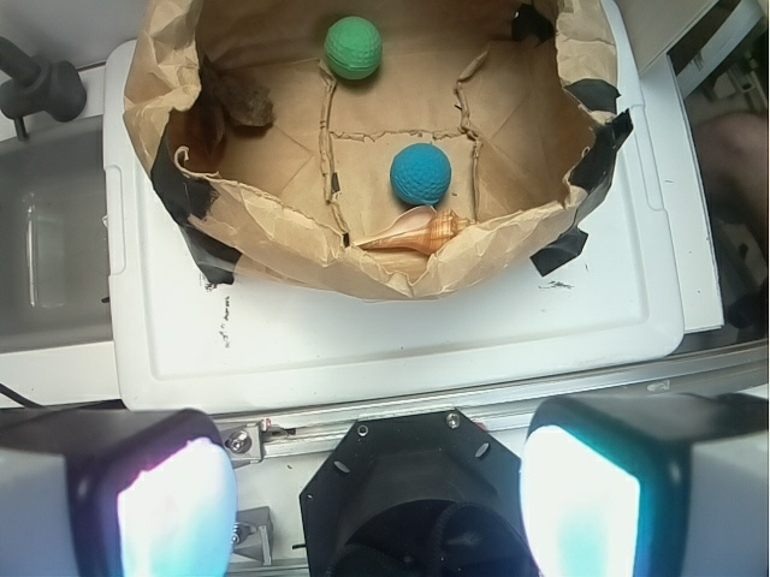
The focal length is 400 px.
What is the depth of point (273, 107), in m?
0.297
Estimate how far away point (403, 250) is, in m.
0.283
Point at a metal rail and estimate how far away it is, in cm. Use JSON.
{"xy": [504, 402], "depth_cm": 27.5}
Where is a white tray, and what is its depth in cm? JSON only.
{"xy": [397, 338], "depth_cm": 28.3}
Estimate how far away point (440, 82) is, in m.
0.296
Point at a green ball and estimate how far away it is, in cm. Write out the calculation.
Position in the image: (354, 47)
Edges: (324, 48), (381, 48)
Size in the image = 381 − 324 = 57 px
Actual size ≈ 4.0 cm
Depth = focal length × actual size ÷ size in the image = 400 × 4.0 ÷ 57 = 28.1 cm
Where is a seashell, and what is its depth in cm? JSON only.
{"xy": [415, 231], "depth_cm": 27.4}
